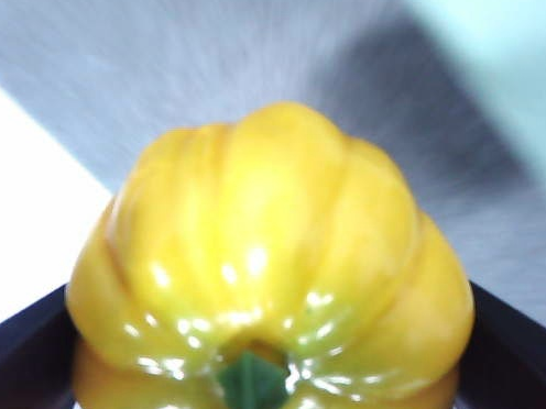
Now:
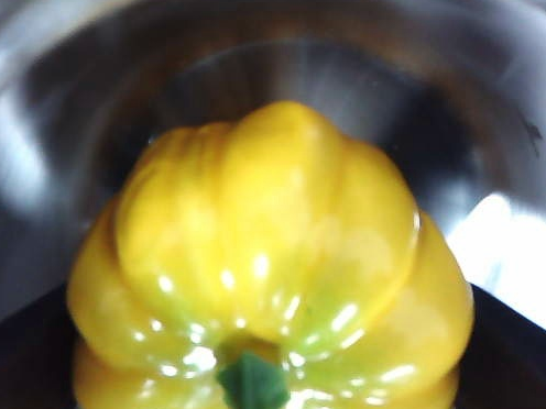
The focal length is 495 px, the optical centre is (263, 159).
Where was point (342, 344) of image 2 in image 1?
moved
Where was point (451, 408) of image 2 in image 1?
on the gripper
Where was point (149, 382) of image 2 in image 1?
moved
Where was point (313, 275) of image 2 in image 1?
moved
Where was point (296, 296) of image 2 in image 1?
moved
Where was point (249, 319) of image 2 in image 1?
moved
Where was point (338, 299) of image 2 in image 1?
moved
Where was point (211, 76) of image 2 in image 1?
out of view
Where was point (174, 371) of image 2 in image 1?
moved
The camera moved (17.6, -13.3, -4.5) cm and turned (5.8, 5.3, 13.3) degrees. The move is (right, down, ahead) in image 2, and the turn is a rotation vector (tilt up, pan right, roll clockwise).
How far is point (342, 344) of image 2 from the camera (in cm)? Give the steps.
In image 1: it moved, so can't triangulate
Estimated depth ≈ 7.5 cm
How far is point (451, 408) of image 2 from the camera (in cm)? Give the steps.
In image 1: it moves with the camera, so can't triangulate
Estimated depth ≈ 8.7 cm
